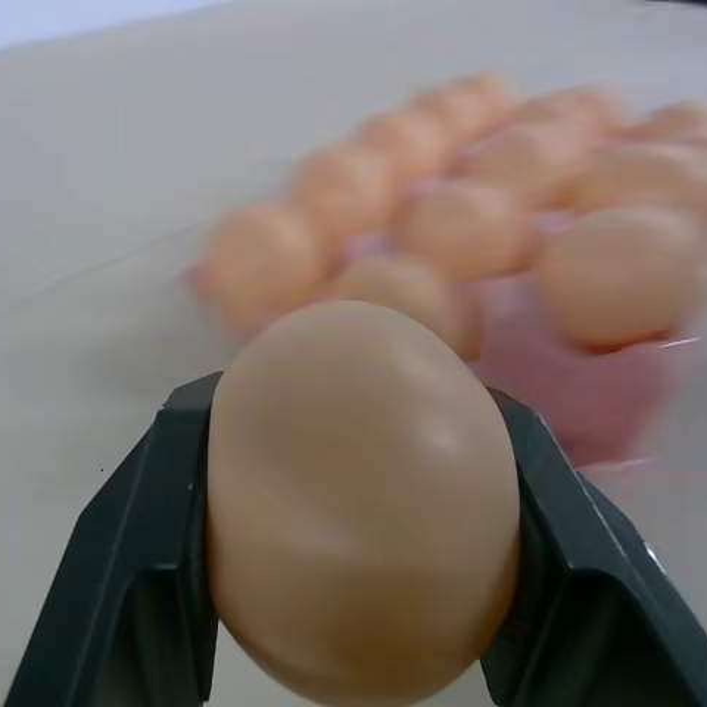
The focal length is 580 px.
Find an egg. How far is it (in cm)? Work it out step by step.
Pixel: (366, 516)
Edge pixels: (208, 504), (519, 504)
Size in the image = 519 - 208 = 311 px
Physical size ~ 3.4 cm
Depth = focal length * physical size / size in the image = 580 * 3.4 / 311 = 6.3 cm
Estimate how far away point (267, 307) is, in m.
0.156
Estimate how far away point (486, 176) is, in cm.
18.7
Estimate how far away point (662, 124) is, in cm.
23.0
